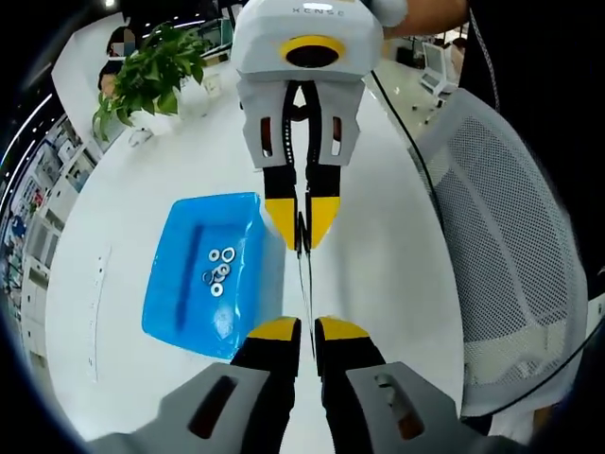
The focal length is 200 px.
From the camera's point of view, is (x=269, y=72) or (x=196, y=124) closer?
(x=269, y=72)

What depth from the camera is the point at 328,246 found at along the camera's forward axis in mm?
228

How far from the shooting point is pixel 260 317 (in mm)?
192

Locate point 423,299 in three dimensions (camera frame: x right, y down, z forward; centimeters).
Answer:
(13.0, 7.9, 18.4)

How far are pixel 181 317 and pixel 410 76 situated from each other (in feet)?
12.910

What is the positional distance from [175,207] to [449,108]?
0.422 meters

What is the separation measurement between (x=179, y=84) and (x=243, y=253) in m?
0.526

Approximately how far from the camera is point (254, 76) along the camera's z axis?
0.283ft

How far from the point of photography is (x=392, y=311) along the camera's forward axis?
0.183 m

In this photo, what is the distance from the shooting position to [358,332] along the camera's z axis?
0.281ft

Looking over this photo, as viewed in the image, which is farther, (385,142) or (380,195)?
(385,142)

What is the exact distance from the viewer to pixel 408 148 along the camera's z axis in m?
0.314

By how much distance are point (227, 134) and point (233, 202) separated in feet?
0.829

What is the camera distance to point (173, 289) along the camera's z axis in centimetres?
19.4

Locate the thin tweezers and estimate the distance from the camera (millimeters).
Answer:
(304, 278), 211 millimeters

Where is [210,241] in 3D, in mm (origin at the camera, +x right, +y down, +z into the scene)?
(-125, 17, 239)

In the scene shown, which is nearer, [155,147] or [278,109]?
[278,109]

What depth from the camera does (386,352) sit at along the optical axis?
6.37 inches

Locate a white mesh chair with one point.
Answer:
(501, 237)
